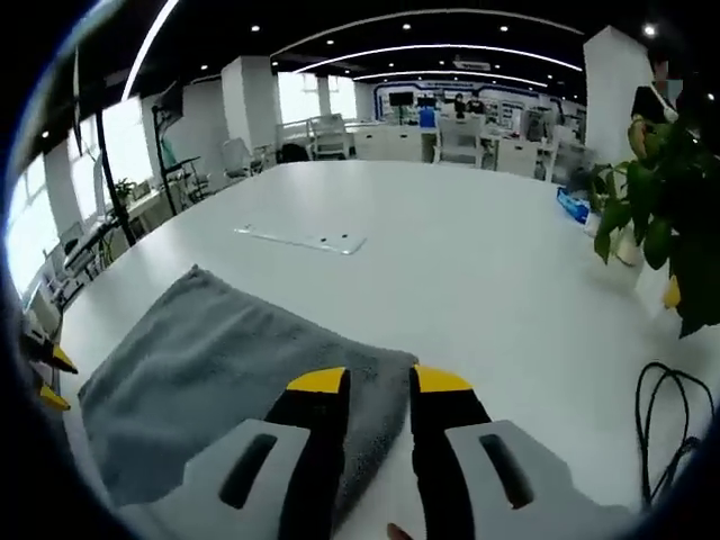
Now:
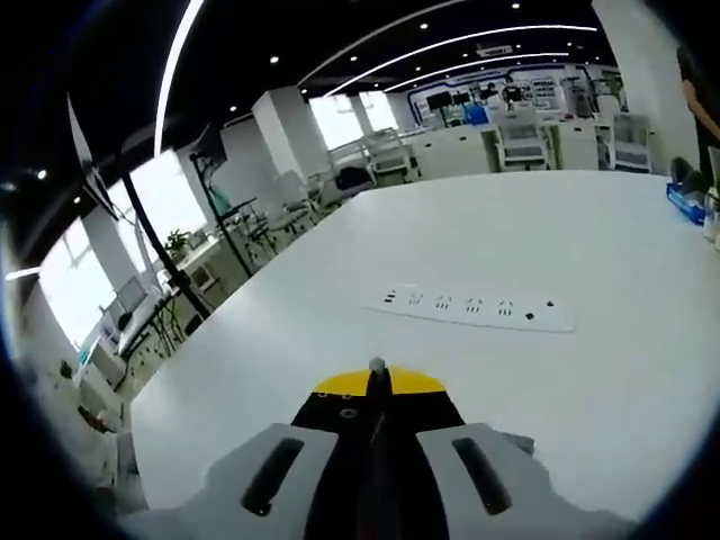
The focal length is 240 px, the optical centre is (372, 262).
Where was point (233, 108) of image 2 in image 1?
[204, 67]
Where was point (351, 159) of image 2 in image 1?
[297, 137]
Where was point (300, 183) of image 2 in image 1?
[246, 153]
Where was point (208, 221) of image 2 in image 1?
[154, 174]
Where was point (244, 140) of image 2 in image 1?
[205, 100]
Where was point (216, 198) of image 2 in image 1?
[165, 151]
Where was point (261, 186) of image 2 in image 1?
[210, 148]
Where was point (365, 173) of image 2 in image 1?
[304, 152]
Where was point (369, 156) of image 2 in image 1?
[313, 137]
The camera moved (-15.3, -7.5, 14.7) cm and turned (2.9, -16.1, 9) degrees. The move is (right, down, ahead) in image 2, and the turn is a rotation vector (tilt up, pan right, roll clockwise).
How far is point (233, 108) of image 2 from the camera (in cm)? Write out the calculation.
Same point in image 1: (204, 67)
Lens distortion: too large to triangulate
Depth: about 327.4 cm
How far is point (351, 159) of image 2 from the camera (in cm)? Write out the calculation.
Same point in image 1: (297, 137)
Lens distortion: too large to triangulate
Depth: about 280.7 cm
